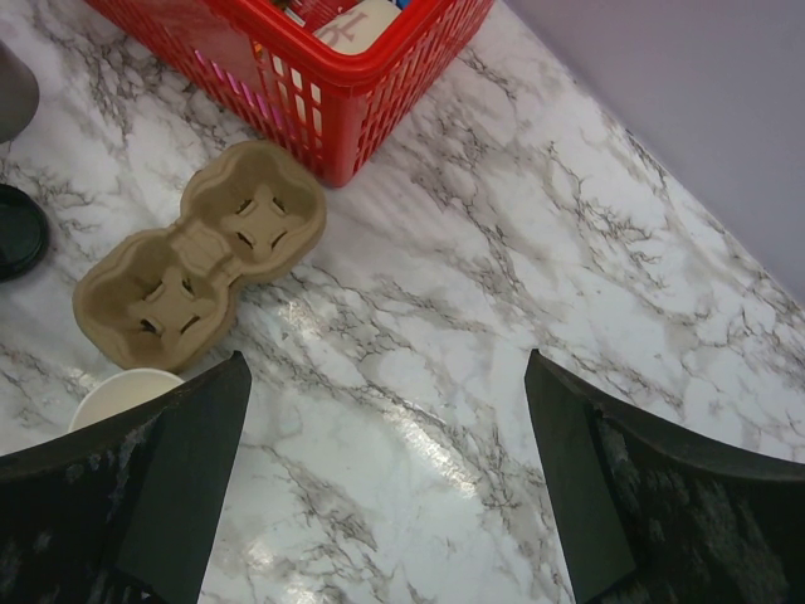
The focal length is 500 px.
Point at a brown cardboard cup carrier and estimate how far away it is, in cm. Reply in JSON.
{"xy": [155, 302], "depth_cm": 42.6}
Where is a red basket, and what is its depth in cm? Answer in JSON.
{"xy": [228, 43], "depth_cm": 33.3}
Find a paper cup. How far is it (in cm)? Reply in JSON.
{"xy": [130, 389], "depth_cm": 33.8}
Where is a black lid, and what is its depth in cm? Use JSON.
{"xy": [23, 223], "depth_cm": 44.2}
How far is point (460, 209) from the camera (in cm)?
51.0
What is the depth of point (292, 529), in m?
0.43
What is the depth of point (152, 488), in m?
0.09
